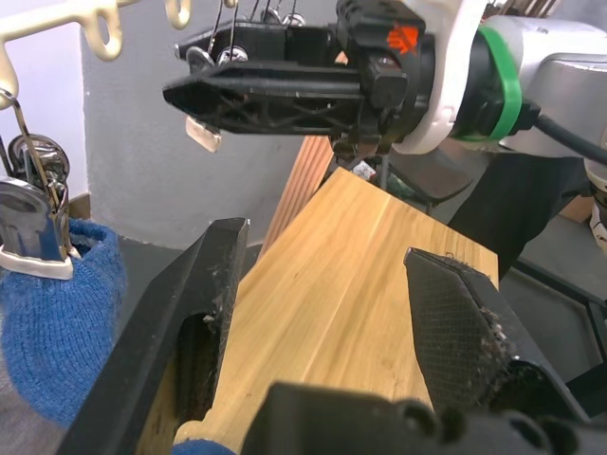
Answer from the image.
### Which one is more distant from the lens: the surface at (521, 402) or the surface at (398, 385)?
the surface at (398, 385)

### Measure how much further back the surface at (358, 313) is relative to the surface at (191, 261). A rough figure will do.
about 34 centimeters

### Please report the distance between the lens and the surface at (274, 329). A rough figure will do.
about 38 centimeters

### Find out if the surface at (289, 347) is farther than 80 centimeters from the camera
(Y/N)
N

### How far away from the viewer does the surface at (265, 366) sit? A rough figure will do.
about 35 centimeters

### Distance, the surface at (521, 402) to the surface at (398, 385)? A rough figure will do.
about 32 centimeters

